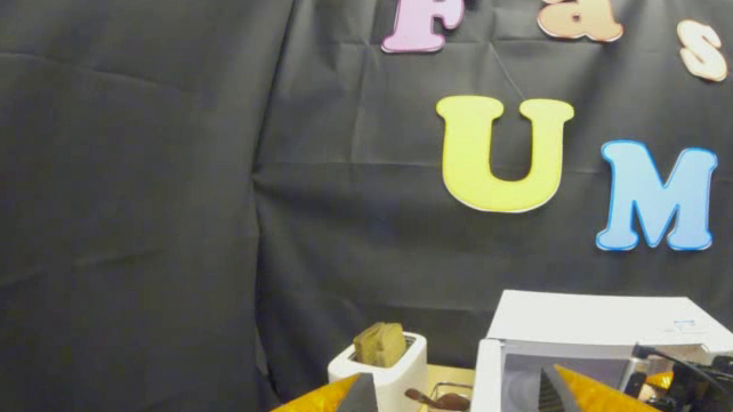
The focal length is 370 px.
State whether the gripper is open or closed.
The gripper is open, with its two fingers spread well apart at the bottom of the view.
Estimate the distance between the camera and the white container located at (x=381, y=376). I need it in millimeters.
541 millimetres.
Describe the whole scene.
A black cloth backdrop decorated with colourful cut-out letters fills most of the view. In front of it, near the bottom, are a white toaster with brown bread-like slices sticking out and a white microwave-like appliance. Orange and black gripper fingers show along the bottom edge, with some dark cables at the lower right.
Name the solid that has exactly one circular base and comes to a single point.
A cone
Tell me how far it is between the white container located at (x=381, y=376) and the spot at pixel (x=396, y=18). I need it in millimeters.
1081 millimetres.
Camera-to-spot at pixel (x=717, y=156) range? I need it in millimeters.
667 millimetres.
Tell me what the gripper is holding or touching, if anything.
The gripper doesn't appear to be holding anything.
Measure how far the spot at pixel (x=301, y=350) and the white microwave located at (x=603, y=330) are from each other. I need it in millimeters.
880 millimetres.
